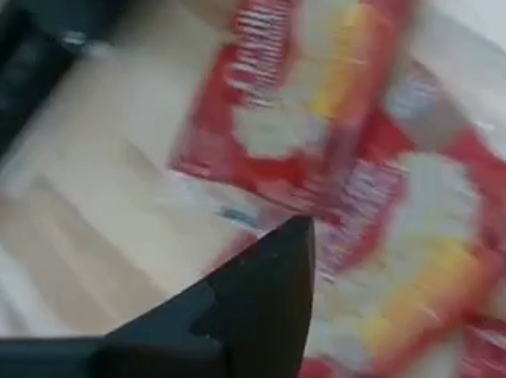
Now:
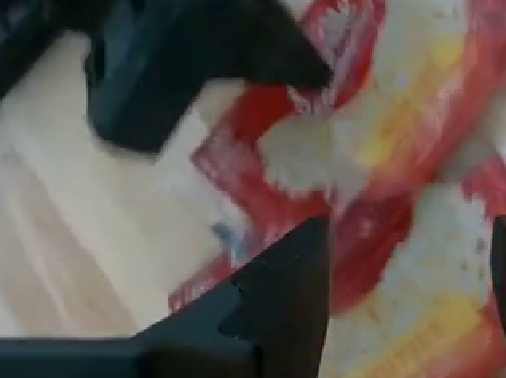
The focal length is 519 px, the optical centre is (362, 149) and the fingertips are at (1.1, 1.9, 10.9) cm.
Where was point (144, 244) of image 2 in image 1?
[172, 237]
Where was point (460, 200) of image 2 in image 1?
[444, 164]
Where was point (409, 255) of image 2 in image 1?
[406, 214]
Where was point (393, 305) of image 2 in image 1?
[396, 254]
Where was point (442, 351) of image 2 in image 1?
[444, 287]
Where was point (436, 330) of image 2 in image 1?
[436, 271]
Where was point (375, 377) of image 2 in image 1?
[390, 314]
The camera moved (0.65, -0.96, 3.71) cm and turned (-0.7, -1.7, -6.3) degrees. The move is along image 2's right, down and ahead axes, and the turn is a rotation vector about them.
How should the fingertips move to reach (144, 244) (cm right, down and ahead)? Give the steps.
Match in image 1: (172, 237)
Lens distortion: small
Corrected for the turn = (172, 237) rotated by (0.7, 1.7, 6.3) degrees = (182, 209)
Shift in x = 182 − 144 = 38 px
Pixels from centre = 182 − 362 = -180 px
Depth = (focal length × move right − pixels from centre × move ahead) / shift = (519 × 0.65 − (-180) × 3.71) / 38 = (337.35 − (-667.8)) / 38 = 1005.15 / 38 = 26.5 cm
Right of the camera = (x − centre x) × depth / focal length = (144 − 362) × 26.5 / 519 = -11.1 cm
Down from the camera = (y − centre y) × depth / focal length = (244 − 149) × 26.5 / 519 = 4.9 cm
Offset = (right, down, depth) − fingertips = (-11.1, 4.9, 26.5) − (1.1, 1.9, 10.9) = (-12.2, 3.0, 15.6) cm
Between the fingers? no
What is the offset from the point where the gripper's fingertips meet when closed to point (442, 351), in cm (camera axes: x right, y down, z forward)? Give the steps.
Match in image 1: (444, 287)
Lens distortion: small
Corrected for the turn = (444, 287) rotated by (0.7, 1.7, 6.3) degrees = (444, 290)
Shift in y = 290 − 351 = -61 px
Pixels from centre = 290 − 149 = 141 px
Depth = (focal length × move down − pixels from centre × move ahead) / shift = (519 × (-0.96) − 141 × 3.71) / (-61) = (-498.24 − 523.11) / (-61) = -1021.35 / (-61) = 16.7 cm
Right of the camera = (x − centre x) × depth / focal length = (442 − 362) × 16.7 / 519 = 2.6 cm
Down from the camera = (y − centre y) × depth / focal length = (351 − 149) × 16.7 / 519 = 6.5 cm
Offset = (right, down, depth) − fingertips = (2.6, 6.5, 16.7) − (1.1, 1.9, 10.9) = (1.5, 4.6, 5.8) cm
Between the fingers? no
